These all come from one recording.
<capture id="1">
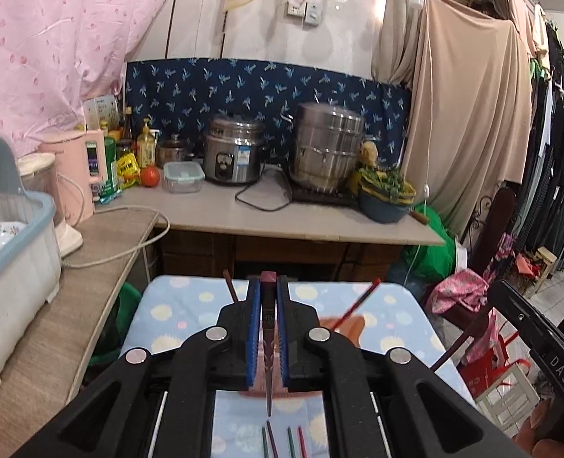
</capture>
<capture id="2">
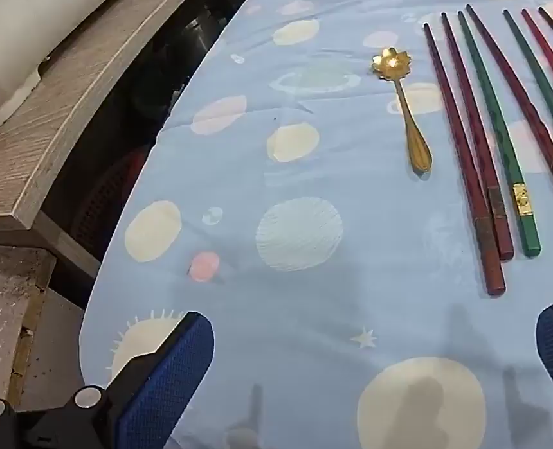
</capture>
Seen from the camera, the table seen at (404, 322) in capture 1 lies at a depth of 0.56 meters.
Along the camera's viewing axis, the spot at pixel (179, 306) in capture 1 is 0.52 meters out.
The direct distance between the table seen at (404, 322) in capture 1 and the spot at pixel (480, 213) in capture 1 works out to 1.16 meters.
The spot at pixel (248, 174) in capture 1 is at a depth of 1.03 meters.
